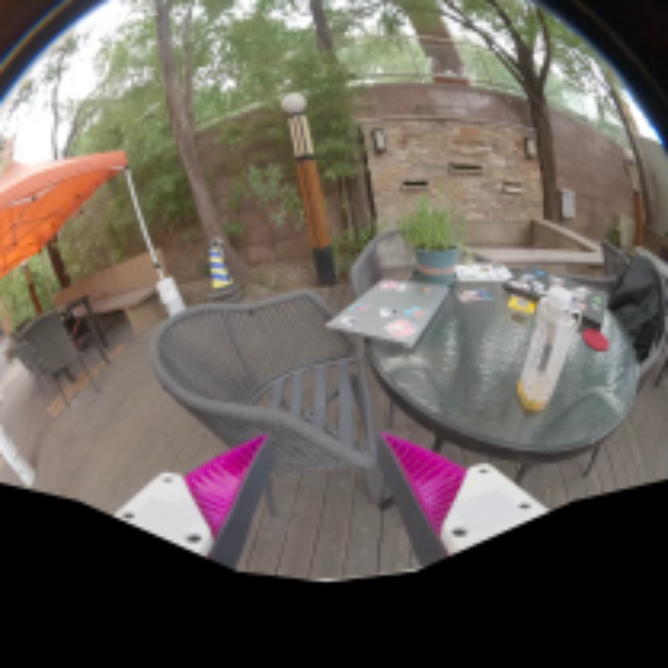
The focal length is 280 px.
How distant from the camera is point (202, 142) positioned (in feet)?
8.188

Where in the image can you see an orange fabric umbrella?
(39, 206)

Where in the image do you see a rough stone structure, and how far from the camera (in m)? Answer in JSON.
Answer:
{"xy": [449, 158], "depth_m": 2.746}

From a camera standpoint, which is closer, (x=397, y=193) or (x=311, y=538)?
(x=311, y=538)

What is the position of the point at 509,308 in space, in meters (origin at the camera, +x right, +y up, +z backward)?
(0.478, 0.066, -0.647)

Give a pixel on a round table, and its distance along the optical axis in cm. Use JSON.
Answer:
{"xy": [497, 381], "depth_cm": 43.5}

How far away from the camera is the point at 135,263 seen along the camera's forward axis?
2.632 meters

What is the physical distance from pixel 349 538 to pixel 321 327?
2.664 feet

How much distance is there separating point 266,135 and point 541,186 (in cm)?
366.3

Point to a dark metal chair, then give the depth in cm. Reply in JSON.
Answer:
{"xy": [266, 362], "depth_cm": 103.5}

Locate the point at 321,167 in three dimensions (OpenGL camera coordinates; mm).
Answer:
(-122, 1680, -2470)

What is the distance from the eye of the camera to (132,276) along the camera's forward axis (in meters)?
2.722

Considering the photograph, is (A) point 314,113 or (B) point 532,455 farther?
(A) point 314,113

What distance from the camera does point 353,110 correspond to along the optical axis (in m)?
2.197

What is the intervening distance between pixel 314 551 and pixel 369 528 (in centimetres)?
21.5

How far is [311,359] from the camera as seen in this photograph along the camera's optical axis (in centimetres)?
108.0

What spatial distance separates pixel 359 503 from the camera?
934mm

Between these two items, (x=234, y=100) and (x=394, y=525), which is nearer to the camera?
(x=394, y=525)

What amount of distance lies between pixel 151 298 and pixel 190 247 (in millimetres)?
869

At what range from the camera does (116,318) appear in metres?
3.290

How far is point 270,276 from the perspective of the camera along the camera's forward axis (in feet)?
11.464
